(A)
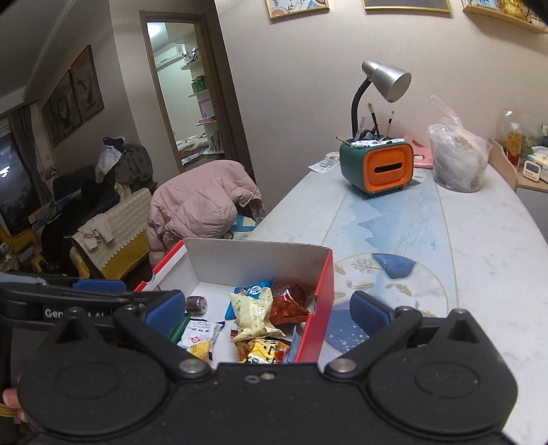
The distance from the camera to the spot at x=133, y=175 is 172.2 centimetres.
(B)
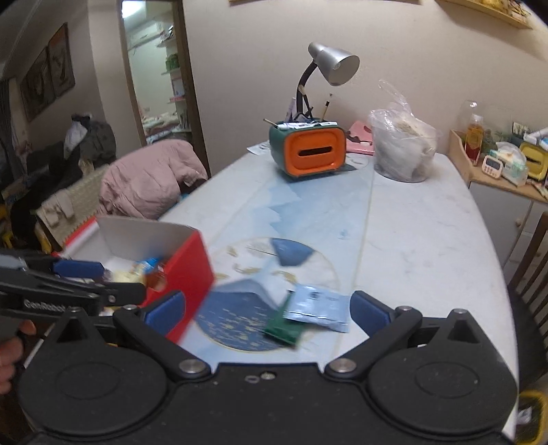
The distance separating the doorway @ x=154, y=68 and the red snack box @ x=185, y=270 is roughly 374.8 centimetres.
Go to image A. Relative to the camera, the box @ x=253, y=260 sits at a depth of 42.7 centimetres.
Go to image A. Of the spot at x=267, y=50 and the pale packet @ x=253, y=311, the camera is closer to the pale packet @ x=253, y=311.
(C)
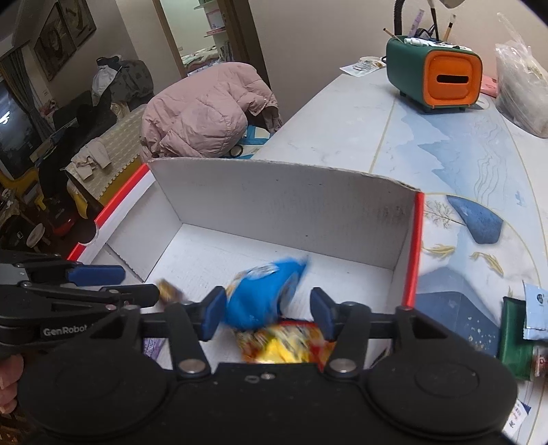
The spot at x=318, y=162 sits 36.2 centimetres from the camera.
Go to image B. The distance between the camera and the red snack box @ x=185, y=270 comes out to 33.2 centimetres.
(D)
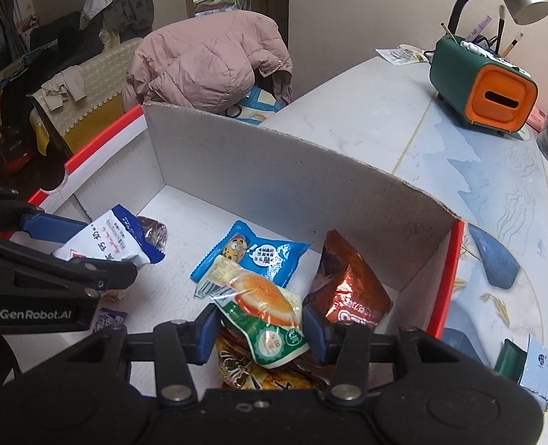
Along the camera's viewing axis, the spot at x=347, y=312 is 16.1 centimetres out.
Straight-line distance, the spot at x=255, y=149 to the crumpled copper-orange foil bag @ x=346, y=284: 11.7 centimetres.
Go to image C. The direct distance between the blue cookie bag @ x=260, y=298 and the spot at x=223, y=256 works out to 13.8 centimetres.
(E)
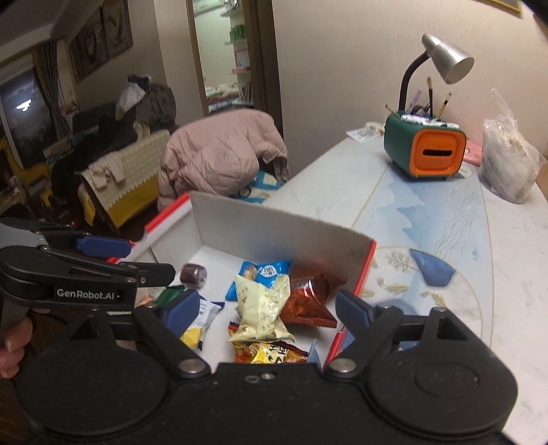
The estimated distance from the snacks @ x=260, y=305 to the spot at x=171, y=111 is 187.0 centimetres.
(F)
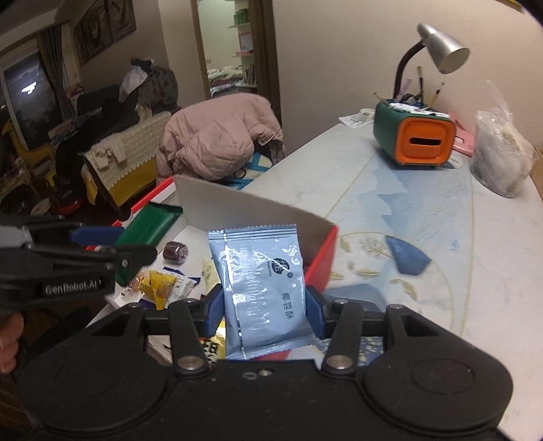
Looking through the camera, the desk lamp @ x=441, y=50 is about 43.2 centimetres away.
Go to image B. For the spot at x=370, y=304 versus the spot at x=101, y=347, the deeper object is the spot at x=370, y=304.
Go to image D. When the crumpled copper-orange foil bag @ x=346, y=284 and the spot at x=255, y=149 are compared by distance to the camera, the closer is the crumpled copper-orange foil bag @ x=346, y=284.
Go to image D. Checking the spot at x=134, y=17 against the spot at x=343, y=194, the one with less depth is the spot at x=343, y=194.
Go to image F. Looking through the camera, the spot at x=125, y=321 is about 7.9 centimetres away.
